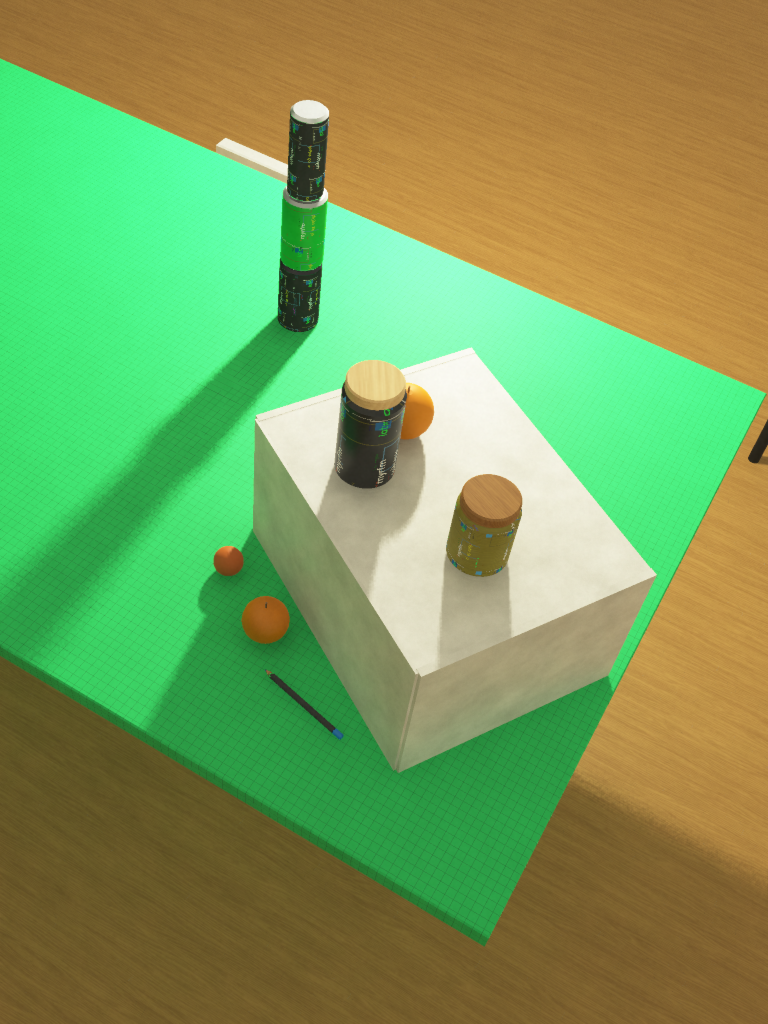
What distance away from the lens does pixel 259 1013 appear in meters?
1.91

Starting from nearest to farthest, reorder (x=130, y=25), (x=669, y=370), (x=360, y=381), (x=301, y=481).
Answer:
(x=360, y=381) → (x=301, y=481) → (x=669, y=370) → (x=130, y=25)

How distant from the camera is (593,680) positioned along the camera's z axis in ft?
4.81

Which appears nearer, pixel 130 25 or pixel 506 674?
pixel 506 674

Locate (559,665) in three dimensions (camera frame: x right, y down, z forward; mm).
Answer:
(209, 183, 1367)

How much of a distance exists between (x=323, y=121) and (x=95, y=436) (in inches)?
21.42

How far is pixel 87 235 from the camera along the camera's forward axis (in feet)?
6.33

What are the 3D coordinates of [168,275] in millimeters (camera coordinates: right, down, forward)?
(-354, -388, 1885)

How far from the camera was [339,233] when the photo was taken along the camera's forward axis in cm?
199.9

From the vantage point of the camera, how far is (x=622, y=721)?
7.657ft

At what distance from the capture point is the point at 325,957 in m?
1.98

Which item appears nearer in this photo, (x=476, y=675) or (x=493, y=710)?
(x=476, y=675)

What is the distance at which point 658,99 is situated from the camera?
387.2cm

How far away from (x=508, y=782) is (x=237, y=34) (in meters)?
3.22

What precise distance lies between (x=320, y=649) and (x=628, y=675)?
1.13 meters

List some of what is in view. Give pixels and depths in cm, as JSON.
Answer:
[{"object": "can", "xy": [303, 232], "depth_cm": 167.6}, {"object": "ball", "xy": [228, 561], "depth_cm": 149.0}]

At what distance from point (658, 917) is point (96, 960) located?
3.263 ft

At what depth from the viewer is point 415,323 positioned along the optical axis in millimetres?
1871
